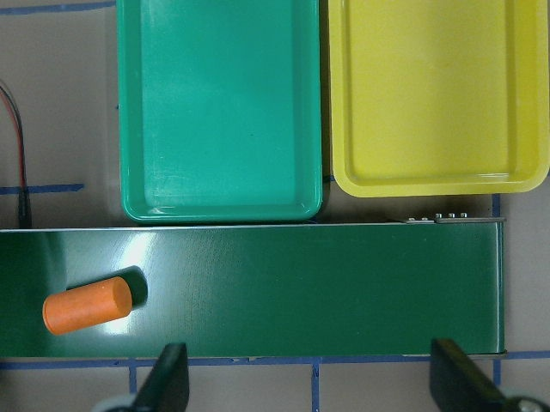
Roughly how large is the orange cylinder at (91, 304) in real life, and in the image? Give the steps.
Real size ≈ 9.8 cm
Endpoints: (43, 318), (130, 294)
Size in pixels = √((130 − 43)² + (318 − 294)²) = 90 px
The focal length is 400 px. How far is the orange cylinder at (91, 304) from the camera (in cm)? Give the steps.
Distance = focal length × real size / size in pixels = 400 × 9.8 / 90 = 43.6 cm
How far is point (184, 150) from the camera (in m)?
0.52
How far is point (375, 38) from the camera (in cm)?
51.0
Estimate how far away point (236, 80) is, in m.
0.52
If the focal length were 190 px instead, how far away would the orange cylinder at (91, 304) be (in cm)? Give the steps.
Distance = focal length × real size / size in pixels = 190 × 9.8 / 90 = 20.7 cm
